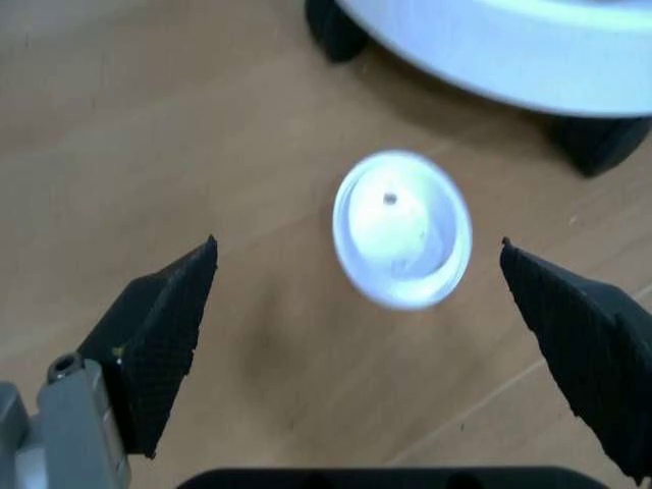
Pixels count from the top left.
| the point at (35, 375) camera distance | 218 mm |
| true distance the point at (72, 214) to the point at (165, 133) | 90 mm |
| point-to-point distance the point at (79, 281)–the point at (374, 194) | 227 mm |
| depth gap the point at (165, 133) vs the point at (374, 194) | 47 mm |
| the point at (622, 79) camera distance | 196 mm |
